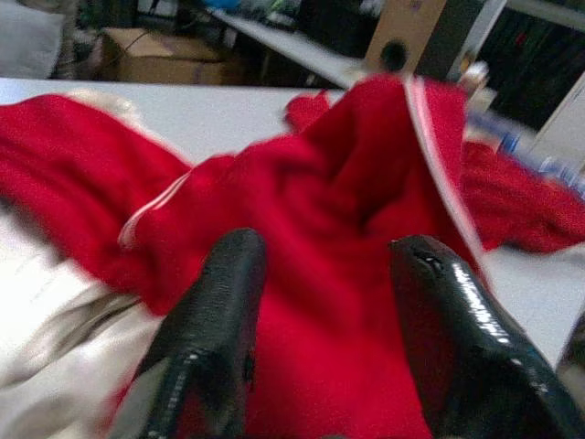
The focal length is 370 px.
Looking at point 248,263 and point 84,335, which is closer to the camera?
point 248,263

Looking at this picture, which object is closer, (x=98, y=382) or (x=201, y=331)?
(x=201, y=331)

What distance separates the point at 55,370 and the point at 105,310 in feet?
0.15

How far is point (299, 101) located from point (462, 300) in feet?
2.27

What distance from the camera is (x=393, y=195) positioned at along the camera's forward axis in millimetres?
214

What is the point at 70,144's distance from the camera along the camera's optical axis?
277mm

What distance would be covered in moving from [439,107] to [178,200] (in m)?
0.16

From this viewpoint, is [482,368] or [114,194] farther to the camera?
[114,194]

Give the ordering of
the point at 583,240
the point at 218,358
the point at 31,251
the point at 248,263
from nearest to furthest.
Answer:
the point at 218,358 < the point at 248,263 < the point at 31,251 < the point at 583,240

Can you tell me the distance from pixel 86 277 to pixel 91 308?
19 mm

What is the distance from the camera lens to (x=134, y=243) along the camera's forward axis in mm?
220

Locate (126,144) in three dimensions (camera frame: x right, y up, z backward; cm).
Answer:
(-14.6, 6.5, -32.5)

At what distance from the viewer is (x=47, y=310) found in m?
0.19

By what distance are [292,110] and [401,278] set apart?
0.65 m

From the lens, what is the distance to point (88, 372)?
0.523 feet

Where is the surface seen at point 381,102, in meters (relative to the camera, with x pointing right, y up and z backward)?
(0.053, 0.069, -0.219)

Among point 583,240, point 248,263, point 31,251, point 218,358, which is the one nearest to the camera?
point 218,358

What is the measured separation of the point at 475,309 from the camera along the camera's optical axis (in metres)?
0.06

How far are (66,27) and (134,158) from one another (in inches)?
38.49

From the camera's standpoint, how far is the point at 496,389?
0.06 meters

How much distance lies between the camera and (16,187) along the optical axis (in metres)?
0.23

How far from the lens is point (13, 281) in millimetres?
196

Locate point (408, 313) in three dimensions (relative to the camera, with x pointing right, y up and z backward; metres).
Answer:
(0.026, -0.021, -0.084)
